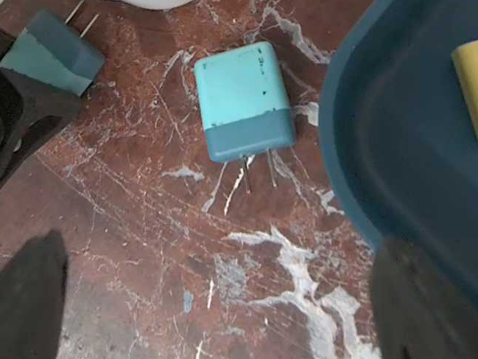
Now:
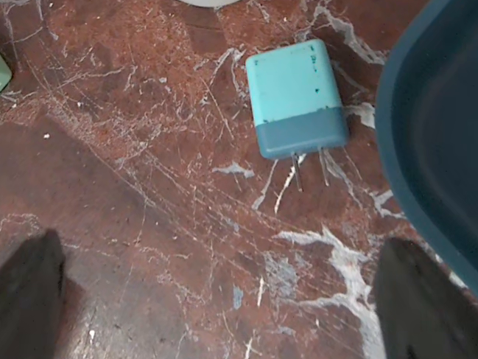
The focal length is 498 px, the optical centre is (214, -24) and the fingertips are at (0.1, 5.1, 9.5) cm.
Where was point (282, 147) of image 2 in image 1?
[231, 150]
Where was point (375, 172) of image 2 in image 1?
[321, 171]
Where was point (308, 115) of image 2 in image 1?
[257, 117]
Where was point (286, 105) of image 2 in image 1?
[235, 108]
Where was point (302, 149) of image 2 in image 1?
[251, 151]
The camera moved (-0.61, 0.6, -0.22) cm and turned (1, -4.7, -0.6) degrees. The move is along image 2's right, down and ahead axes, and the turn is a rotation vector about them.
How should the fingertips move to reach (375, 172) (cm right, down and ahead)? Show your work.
In image 1: (321, 171)
Lens distortion: small
With the camera's turn undone = (321, 171) rotated by (-1, 4.7, 0.6) degrees = (363, 187)
Parallax in y = 187 - 172 = 15 px
Pixels from centre = 187 - (-24) = 211 px
Depth = (focal length × move down - pixels from centre × move ahead) / parallax = (498 × 0.6 - 211 × (-0.22)) / 15 = (298.8 - (-46.42)) / 15 = 345.22 / 15 = 23.0 cm
Right of the camera ≈ 7.4 cm
Down from the camera ≈ 8.5 cm
Offset = (right, down, depth) - fingertips = (7.4, 8.5, 23.0) - (0.1, 5.1, 9.5) = (7.3, 3.4, 13.5) cm
Between the fingers? no
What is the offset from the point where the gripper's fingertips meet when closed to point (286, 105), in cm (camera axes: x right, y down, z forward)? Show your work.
In image 1: (235, 108)
Lens distortion: small
With the camera's turn undone = (235, 108) rotated by (-1, 4.7, 0.6) degrees = (275, 119)
Parallax in y = 119 - 105 = 14 px
Pixels from centre = 119 - (-24) = 143 px
Depth = (focal length × move down - pixels from centre × move ahead) / parallax = (498 × 0.6 - 143 × (-0.22)) / 14 = (298.8 - (-31.46)) / 14 = 330.26 / 14 = 23.6 cm
Right of the camera ≈ 3.4 cm
Down from the camera ≈ 5.7 cm
Offset = (right, down, depth) - fingertips = (3.4, 5.7, 23.6) - (0.1, 5.1, 9.5) = (3.3, 0.6, 14.1) cm
Between the fingers? no
